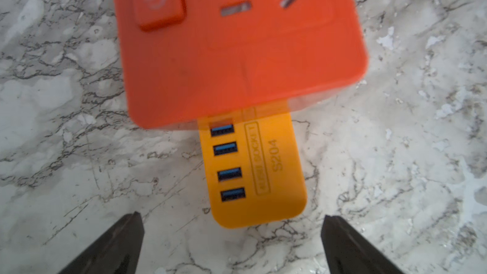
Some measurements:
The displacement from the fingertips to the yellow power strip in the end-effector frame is 11 mm to the right, 19 mm up and 23 mm forward.
